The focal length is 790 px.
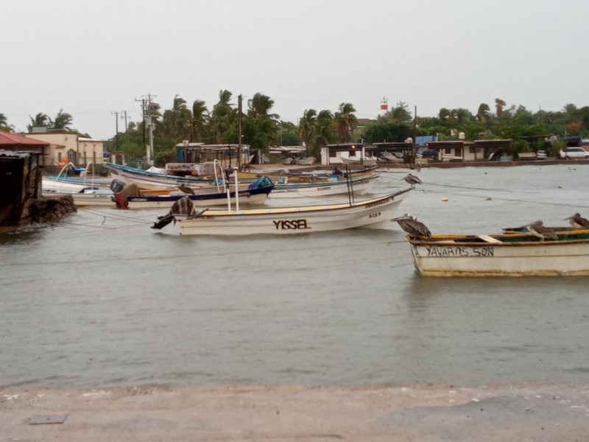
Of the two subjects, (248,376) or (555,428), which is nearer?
(555,428)

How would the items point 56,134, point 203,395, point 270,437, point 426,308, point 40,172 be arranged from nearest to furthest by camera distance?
1. point 270,437
2. point 203,395
3. point 426,308
4. point 40,172
5. point 56,134

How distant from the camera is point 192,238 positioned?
76.3ft

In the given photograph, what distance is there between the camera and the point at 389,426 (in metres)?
7.08

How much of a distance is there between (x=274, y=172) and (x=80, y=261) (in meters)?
30.9

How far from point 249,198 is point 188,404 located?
24186mm

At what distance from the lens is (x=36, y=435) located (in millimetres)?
6984

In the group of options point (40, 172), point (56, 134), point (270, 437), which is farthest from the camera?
point (56, 134)

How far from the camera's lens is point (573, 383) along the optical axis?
867 cm

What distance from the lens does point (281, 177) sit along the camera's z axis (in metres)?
44.1

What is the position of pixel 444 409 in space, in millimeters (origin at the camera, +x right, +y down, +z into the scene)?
(1426, 1797, 7535)

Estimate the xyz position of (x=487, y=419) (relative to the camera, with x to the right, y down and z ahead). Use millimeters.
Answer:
(1759, 1806, 7207)

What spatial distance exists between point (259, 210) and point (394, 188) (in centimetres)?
2684

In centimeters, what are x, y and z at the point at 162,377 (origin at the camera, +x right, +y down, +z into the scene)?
(-159, 188, 952)

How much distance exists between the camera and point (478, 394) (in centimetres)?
812

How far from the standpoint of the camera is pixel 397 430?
6.96m

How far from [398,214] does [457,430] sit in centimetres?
2282

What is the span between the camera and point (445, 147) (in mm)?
77562

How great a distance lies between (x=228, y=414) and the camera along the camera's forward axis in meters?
7.58

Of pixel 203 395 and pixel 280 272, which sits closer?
pixel 203 395

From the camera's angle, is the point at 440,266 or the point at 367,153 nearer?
the point at 440,266

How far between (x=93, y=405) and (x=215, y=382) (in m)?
1.64

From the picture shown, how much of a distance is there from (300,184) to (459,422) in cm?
3264
